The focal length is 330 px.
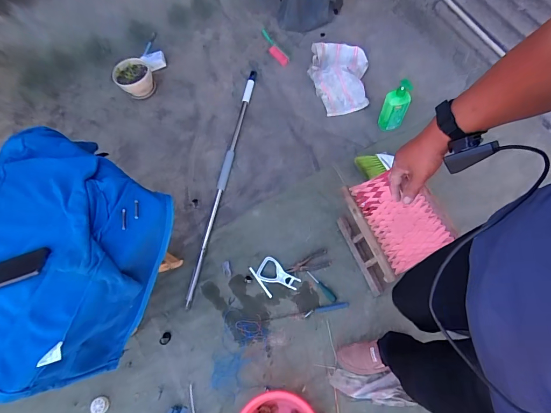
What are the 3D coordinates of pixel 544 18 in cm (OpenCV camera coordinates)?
(119.2, -83.3, 137.8)

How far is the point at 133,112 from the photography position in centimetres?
155.1

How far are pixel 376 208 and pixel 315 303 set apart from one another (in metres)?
0.425

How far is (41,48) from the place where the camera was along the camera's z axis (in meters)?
1.733

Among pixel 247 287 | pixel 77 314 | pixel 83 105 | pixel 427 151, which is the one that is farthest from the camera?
pixel 83 105

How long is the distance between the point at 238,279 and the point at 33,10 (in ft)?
5.490

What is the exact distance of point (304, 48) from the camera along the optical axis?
165.6 centimetres

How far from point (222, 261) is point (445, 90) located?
131.1cm

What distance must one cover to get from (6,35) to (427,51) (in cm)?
201.8

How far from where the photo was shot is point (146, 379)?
1.147 meters

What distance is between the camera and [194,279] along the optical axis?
1.250m

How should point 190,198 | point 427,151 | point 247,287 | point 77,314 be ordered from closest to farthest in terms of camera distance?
1. point 427,151
2. point 77,314
3. point 247,287
4. point 190,198

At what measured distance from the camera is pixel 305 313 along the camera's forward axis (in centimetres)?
118.3

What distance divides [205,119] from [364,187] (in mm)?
890

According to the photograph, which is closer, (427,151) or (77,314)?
(427,151)

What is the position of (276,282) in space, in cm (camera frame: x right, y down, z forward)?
(1.0, 27.8, 122.3)

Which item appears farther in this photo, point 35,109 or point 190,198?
point 35,109

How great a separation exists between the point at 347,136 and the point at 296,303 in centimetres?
74.1

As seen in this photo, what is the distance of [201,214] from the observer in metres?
1.359

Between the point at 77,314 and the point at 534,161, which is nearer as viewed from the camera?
the point at 77,314

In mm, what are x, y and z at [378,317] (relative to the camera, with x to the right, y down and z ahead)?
(368, 396, 1161)

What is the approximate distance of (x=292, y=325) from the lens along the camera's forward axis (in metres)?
1.172

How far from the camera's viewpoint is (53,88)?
1.679 metres
